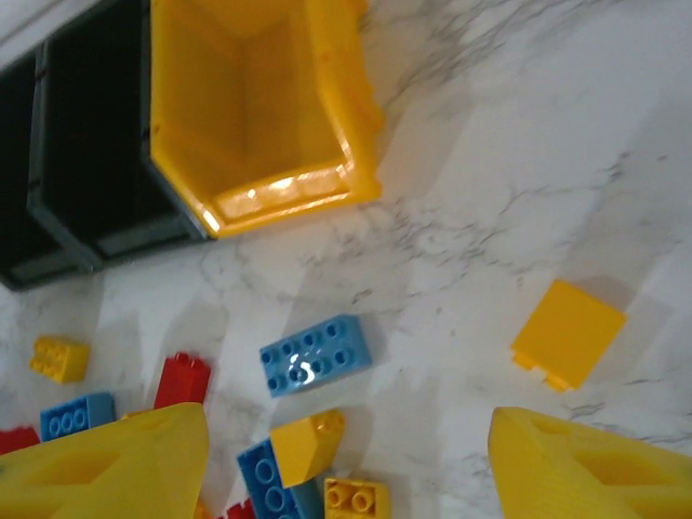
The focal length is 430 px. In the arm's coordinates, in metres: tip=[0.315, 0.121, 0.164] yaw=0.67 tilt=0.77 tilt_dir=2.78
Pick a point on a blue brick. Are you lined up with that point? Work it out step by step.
Blue brick: at (275, 502)
Spot straight below the gripper: (476, 384)
Offset right in the picture ~ -0.114 m
Offset up in the picture ~ -0.069 m
Picture right, in the arm's axes = (cos(yaw), sin(yaw)) = (cos(0.67), sin(0.67)) = (0.784, 0.621)
Picture up, in the arm's axes = (-sin(yaw), cos(yaw)) = (-0.621, 0.784)
Move = offset right * picture right + offset up * picture up = -0.114 * (0.784, 0.621) + (-0.069) * (-0.621, 0.784) = (-0.047, -0.125) m
Target = tip + move = (0.315, 0.121) + (-0.047, -0.125) = (0.268, -0.004) m
Length of the move = sqrt((-0.047)**2 + (-0.125)**2) = 0.134 m
Lined up (within 0.02 m)? 0.134 >= 0.02, so no
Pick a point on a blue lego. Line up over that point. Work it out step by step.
Blue lego: at (330, 350)
Spot straight below the gripper: (476, 384)
Offset right in the picture ~ -0.078 m
Offset up in the picture ~ 0.017 m
Picture right, in the arm's axes = (cos(yaw), sin(yaw)) = (cos(0.67), sin(0.67)) = (0.784, 0.621)
Picture up, in the arm's axes = (-sin(yaw), cos(yaw)) = (-0.621, 0.784)
Move = offset right * picture right + offset up * picture up = -0.078 * (0.784, 0.621) + 0.017 * (-0.621, 0.784) = (-0.072, -0.035) m
Target = tip + move = (0.315, 0.121) + (-0.072, -0.035) = (0.243, 0.086) m
Length of the move = sqrt((-0.072)**2 + (-0.035)**2) = 0.080 m
Already lined up (within 0.02 m)? 0.080 >= 0.02, so no
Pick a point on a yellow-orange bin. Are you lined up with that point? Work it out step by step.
Yellow-orange bin: at (267, 118)
Spot straight below the gripper: (476, 384)
Offset right in the picture ~ -0.137 m
Offset up in the picture ~ 0.184 m
Picture right, in the arm's axes = (cos(yaw), sin(yaw)) = (cos(0.67), sin(0.67)) = (0.784, 0.621)
Picture up, in the arm's axes = (-sin(yaw), cos(yaw)) = (-0.621, 0.784)
Move = offset right * picture right + offset up * picture up = -0.137 * (0.784, 0.621) + 0.184 * (-0.621, 0.784) = (-0.222, 0.059) m
Target = tip + move = (0.315, 0.121) + (-0.222, 0.059) = (0.093, 0.180) m
Length of the move = sqrt((-0.222)**2 + 0.059**2) = 0.230 m
Lined up (within 0.02 m)? 0.230 >= 0.02, so no
